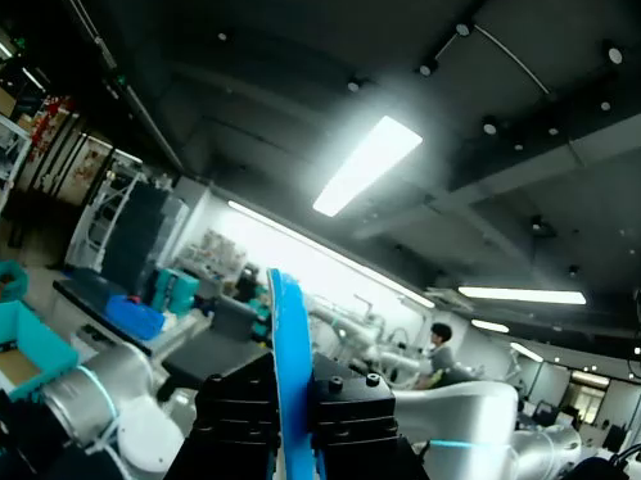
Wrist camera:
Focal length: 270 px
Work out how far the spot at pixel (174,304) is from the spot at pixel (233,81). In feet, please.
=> That's roughly 8.8 ft.
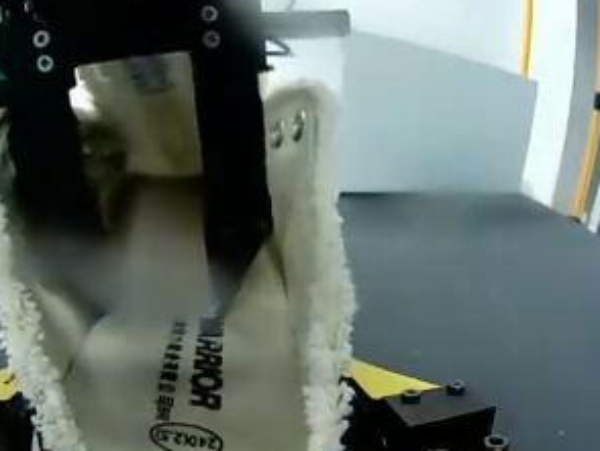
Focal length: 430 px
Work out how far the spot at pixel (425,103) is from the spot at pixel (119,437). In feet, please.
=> That's roughly 1.2 ft.
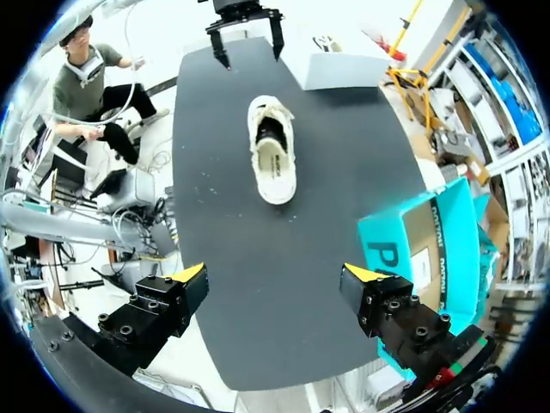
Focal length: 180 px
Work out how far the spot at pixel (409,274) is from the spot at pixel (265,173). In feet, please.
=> That's roughly 1.1 ft.
